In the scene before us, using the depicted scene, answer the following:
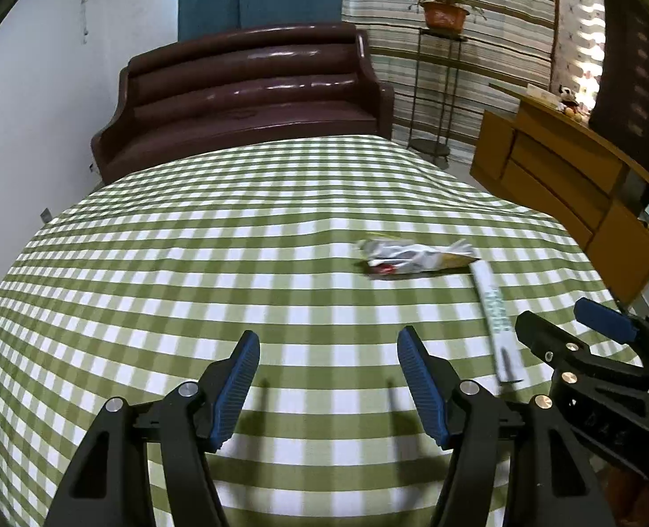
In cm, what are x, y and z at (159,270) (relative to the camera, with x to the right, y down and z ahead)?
(-13.8, 0.5, 19.8)

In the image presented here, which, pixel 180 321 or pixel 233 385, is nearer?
pixel 233 385

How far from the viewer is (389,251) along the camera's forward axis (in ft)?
0.606

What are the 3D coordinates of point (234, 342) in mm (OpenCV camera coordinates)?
(-55, 48, 155)

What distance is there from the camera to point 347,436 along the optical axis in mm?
116

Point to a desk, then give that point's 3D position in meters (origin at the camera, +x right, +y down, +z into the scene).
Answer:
[190,257], at (-0.112, -0.005, 0.209)

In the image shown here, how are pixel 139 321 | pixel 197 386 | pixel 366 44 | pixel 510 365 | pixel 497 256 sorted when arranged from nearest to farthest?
pixel 197 386
pixel 510 365
pixel 139 321
pixel 497 256
pixel 366 44

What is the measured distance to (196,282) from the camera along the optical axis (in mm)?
189

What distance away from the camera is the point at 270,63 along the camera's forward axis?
146.9cm

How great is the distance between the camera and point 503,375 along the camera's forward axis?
13.0 centimetres

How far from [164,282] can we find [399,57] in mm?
2097

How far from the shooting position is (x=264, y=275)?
0.639 feet

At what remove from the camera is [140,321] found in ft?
0.529

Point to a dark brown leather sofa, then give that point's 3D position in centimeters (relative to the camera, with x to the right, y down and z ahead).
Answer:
(252, 97), at (-46.7, -107.8, 149.6)

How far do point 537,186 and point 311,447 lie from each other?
1.493m

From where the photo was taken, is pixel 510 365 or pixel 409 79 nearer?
pixel 510 365

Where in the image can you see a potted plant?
(443, 6)

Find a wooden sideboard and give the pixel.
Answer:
[564, 181]

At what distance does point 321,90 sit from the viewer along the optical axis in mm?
1546

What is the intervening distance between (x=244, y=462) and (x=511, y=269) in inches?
9.45

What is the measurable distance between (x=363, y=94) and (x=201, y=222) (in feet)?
5.532
